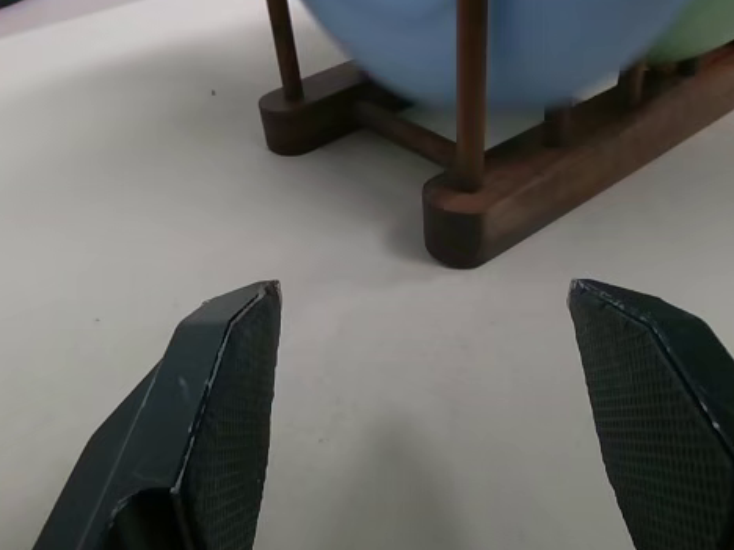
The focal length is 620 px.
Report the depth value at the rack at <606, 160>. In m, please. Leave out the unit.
0.206

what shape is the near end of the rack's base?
it's rounded.

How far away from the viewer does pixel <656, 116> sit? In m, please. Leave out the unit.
0.213

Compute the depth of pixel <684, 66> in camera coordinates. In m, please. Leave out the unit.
0.222

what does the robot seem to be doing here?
it looks like the open, empty gripper is near a dish rack, maybe to take a dish out or after putting one in.

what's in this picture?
a dark wooden rack holding something blue and something green sits on a white surface, with two dark gripper fingers open in front of it.

